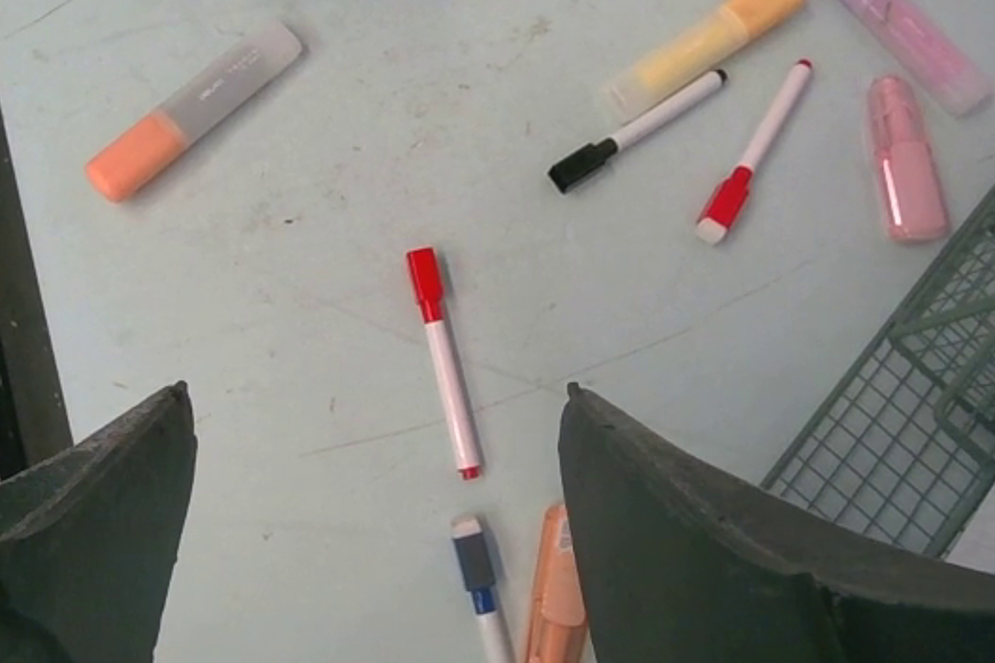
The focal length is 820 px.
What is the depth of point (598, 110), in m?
0.402
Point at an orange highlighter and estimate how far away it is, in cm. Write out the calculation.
Pixel: (245, 68)
Edges: (96, 189), (290, 34)
Size in pixels = sqrt((290 - 96)**2 + (189 - 34)**2) = 248 px
True size ~ 12.0 cm
Depth = focal length * true size / size in pixels = 820 * 12.0 / 248 = 39.7 cm
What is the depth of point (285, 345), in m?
0.371
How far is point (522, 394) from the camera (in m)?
0.371
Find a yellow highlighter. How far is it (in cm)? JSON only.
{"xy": [762, 6], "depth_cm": 40.0}
